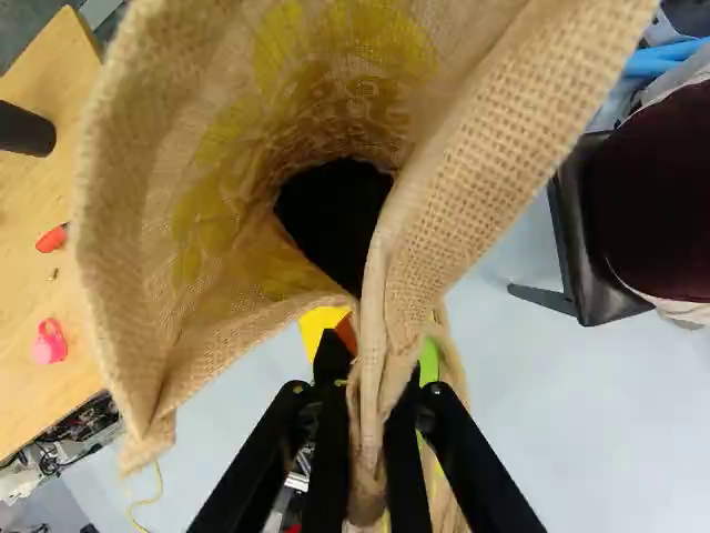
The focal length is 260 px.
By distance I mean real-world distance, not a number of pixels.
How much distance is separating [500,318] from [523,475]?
2.288ft

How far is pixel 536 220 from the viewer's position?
1041mm

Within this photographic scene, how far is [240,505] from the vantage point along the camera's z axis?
0.266 ft

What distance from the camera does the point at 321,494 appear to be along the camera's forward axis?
8.3 centimetres

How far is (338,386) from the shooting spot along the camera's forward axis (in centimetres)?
11.9

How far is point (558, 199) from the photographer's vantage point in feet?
2.003

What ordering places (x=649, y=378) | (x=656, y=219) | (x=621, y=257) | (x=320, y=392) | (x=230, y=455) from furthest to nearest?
1. (x=230, y=455)
2. (x=649, y=378)
3. (x=621, y=257)
4. (x=656, y=219)
5. (x=320, y=392)

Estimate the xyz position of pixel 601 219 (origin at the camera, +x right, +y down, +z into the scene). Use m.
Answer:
(0.494, -0.121, 0.541)

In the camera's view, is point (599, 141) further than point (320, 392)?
Yes

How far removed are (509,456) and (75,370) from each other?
4.759 feet

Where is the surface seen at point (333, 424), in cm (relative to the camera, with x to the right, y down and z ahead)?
(-1.3, 5.9, 10.6)

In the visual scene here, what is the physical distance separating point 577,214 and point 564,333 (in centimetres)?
66.9

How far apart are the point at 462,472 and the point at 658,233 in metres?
0.538

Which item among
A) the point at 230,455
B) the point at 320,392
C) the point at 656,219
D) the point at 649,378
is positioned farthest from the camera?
the point at 230,455

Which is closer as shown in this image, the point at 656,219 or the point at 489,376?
the point at 656,219

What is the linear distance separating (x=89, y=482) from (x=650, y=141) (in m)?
2.516

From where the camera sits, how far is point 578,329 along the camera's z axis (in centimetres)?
104.4

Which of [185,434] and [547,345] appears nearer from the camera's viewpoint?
[547,345]

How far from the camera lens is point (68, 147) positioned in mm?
430

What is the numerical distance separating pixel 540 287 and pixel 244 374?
1326 mm

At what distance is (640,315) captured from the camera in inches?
39.94

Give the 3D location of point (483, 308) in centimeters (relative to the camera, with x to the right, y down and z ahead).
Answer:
(48.9, 12.7, 109.0)

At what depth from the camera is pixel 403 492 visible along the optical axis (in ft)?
0.273
